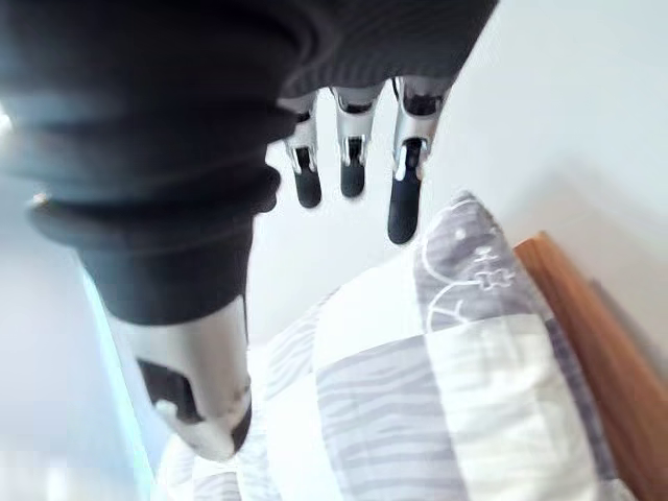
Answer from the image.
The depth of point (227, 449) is 8.8 cm.
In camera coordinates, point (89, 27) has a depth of 4.2 cm.
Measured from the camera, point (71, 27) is 4.2 cm away.
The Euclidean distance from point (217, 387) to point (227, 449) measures 2.2 cm.
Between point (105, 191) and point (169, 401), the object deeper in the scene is point (169, 401).
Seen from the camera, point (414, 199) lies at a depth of 18.3 cm.
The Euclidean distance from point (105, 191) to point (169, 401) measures 4.9 cm.
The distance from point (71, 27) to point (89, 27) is 0.2 cm.
